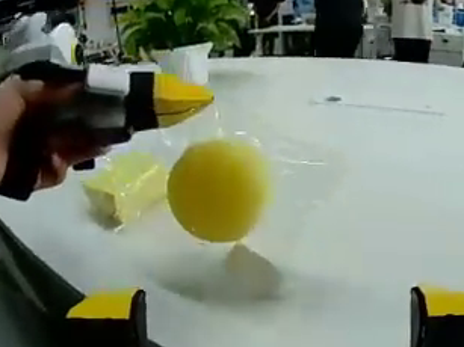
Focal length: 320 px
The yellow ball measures 8 cm across.
